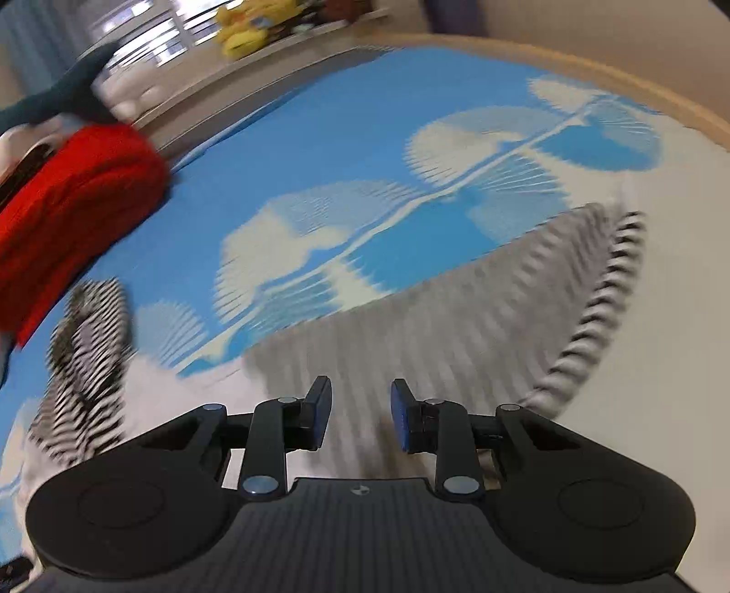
I want to know how far the bunched sleeve seen at (x=91, y=337) is from the camera.
=> 0.381 metres.
I want to know how far pixel (x=143, y=123) is from the camera.
=> 0.828 metres.
I want to know how far pixel (x=516, y=163) is from the camera.
=> 0.364 metres.
I want to know how far pixel (x=276, y=420) is from the camera.
=> 0.082 metres.
I want to know how far pixel (x=570, y=384) is from the camera.
=> 0.189 metres.
I want to know how far pixel (x=294, y=512) is from the camera.
=> 0.050 metres.
Pixel (x=616, y=176) is how far from the camera?
=> 0.310 metres.
How far off is pixel (x=173, y=201) from whoever took this picture?
=> 0.589 metres.
